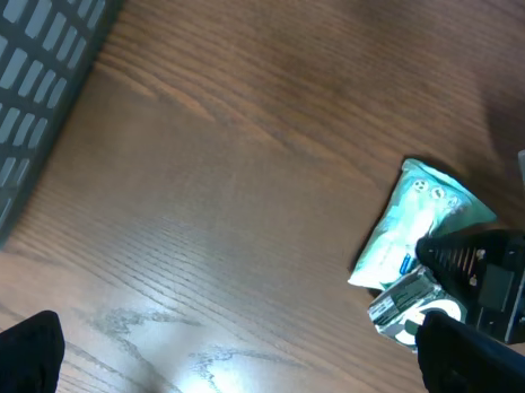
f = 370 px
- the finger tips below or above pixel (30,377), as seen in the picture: Above
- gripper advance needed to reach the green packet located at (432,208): 20.7 centimetres
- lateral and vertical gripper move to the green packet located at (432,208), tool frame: Right by 16.8 centimetres; down by 6.7 centimetres
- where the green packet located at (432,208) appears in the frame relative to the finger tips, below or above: Above
